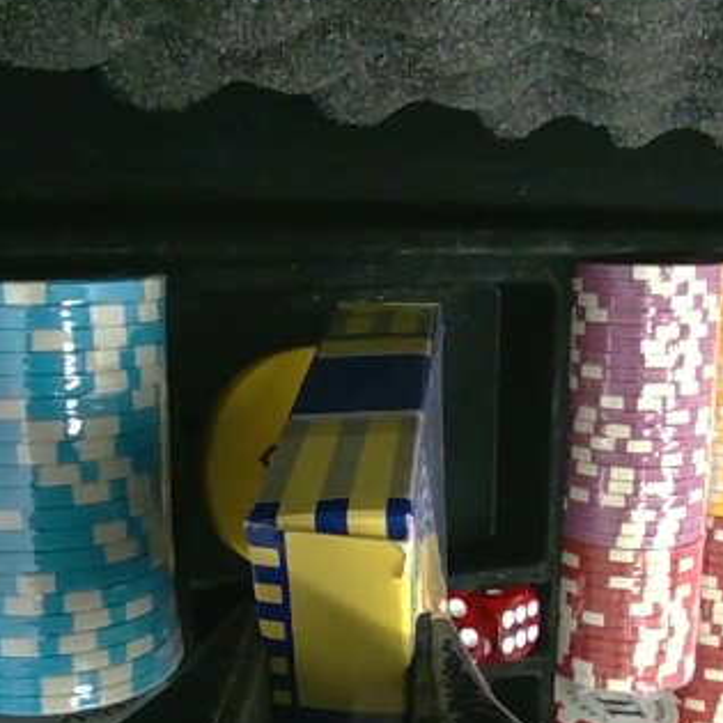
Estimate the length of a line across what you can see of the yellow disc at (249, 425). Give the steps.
Actual size ≈ 3.4 cm
Edge pixels: (216, 529), (273, 355)
Apparent size = √((273 − 216)² + (529 − 355)²) = 183 px
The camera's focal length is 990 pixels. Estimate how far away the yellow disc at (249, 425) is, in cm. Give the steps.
Distance = focal length × actual size ÷ apparent size = 990 × 3.4 ÷ 183 = 18.4 cm
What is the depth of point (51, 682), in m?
0.153
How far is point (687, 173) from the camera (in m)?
0.225
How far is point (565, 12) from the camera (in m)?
0.129
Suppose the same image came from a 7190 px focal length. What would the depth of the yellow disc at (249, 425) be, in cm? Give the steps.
Distance = focal length × actual size ÷ apparent size = 7190 × 3.4 ÷ 183 = 133.6 cm
